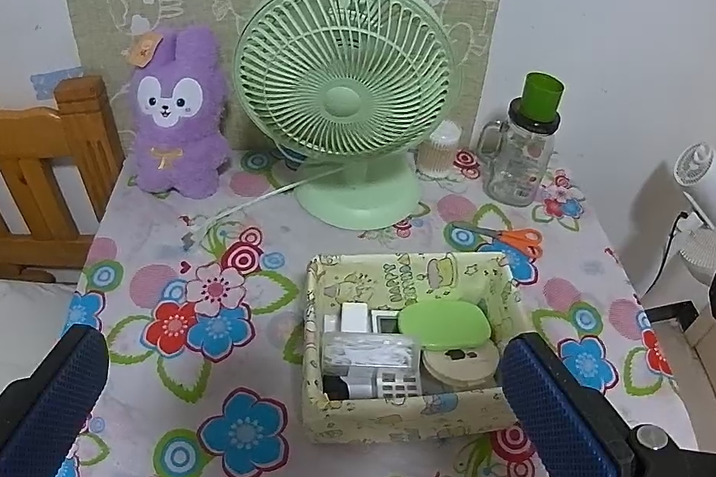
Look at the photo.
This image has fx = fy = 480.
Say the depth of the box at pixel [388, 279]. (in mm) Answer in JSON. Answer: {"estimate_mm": 450}
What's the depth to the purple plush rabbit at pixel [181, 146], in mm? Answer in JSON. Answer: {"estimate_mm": 596}
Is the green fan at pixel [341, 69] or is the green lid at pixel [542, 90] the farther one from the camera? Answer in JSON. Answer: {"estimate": "green lid"}
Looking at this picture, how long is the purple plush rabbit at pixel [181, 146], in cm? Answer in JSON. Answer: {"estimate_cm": 22.3}
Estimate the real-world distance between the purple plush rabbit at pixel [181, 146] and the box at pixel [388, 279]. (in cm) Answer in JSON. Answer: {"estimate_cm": 31.4}
